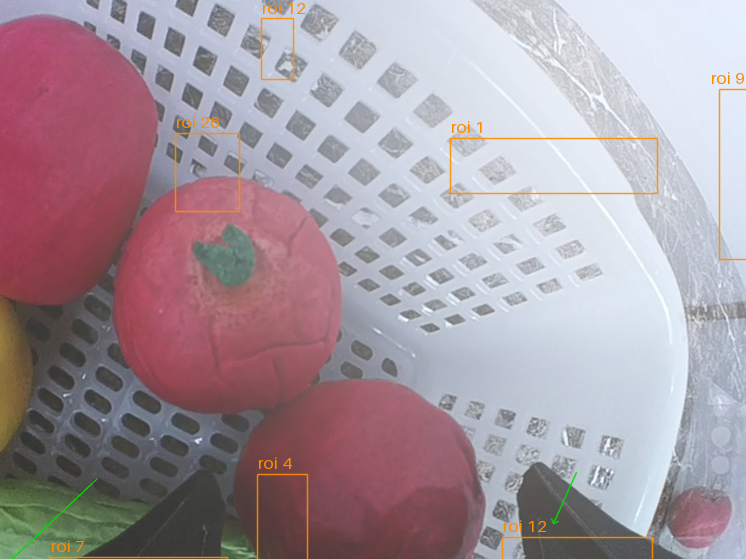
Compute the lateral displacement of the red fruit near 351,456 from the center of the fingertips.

0.5 cm to the left

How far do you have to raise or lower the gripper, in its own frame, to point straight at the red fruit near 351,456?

1.6 cm up

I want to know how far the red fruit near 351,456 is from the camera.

8.5 cm

